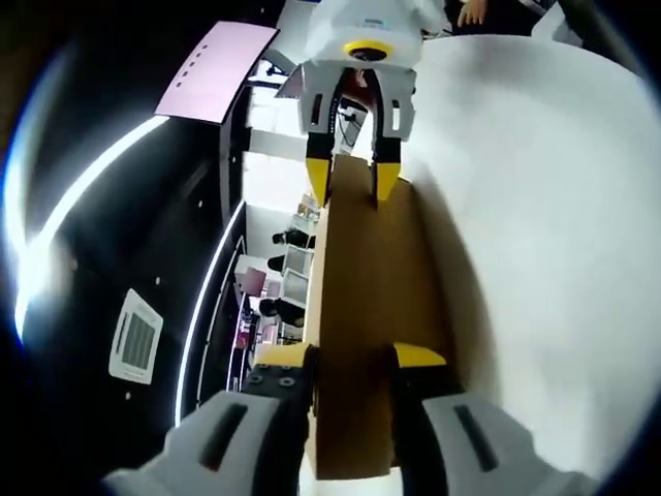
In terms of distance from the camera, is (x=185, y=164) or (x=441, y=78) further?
(x=185, y=164)

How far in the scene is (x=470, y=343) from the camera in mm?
128

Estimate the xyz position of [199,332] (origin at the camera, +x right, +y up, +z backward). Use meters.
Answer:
(-3.188, -1.789, -3.751)

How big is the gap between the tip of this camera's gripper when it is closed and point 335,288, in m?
0.03

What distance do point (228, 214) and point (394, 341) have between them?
5343 mm

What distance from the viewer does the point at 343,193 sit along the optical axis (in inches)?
8.07

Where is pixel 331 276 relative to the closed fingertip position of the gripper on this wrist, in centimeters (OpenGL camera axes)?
(-0.7, 3.3, -2.0)

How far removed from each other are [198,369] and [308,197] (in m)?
4.74

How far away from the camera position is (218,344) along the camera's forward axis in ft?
15.16

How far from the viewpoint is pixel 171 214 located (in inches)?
97.38

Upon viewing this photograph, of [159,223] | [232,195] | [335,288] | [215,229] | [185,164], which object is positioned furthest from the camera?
[232,195]

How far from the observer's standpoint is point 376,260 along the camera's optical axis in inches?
6.53

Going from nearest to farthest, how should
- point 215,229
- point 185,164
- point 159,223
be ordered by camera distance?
point 159,223
point 185,164
point 215,229

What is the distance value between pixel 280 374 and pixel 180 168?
11.948 ft

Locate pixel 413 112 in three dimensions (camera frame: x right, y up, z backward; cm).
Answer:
(6.1, 12.3, -16.0)

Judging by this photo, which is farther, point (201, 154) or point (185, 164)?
point (201, 154)

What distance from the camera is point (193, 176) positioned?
2.86 m

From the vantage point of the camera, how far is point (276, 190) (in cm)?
540.7

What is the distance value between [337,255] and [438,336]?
9.8 cm

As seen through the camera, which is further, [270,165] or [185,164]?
[270,165]

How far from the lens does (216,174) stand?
3.63 metres

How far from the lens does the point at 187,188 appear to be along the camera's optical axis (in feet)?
9.09

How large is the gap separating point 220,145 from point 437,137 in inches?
179.52

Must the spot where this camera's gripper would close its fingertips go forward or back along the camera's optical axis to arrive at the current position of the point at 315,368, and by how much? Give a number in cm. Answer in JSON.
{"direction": "back", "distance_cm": 2.4}

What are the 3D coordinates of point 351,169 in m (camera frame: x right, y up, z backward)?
(0.007, 0.091, -0.237)

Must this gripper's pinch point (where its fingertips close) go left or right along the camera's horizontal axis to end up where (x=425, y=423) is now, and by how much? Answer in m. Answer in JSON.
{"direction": "right", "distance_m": 0.027}

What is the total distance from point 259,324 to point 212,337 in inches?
91.22
